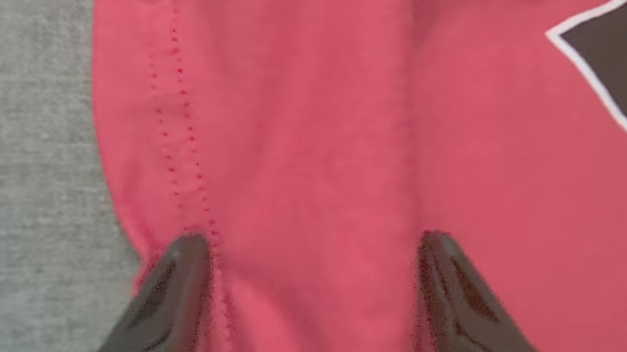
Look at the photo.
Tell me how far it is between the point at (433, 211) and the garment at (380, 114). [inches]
It comes to 0.9 inches.
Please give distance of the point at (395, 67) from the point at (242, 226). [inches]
Straight line: 1.7 inches.
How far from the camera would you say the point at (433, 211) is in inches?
4.4 inches.
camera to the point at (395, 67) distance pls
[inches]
The camera is 4.3 inches from the point at (395, 67).
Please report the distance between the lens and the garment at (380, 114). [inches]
About 4.2 inches from the camera.
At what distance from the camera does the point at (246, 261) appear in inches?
Estimated at 3.9 inches.
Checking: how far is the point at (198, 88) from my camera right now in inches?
Looks like 4.4 inches.
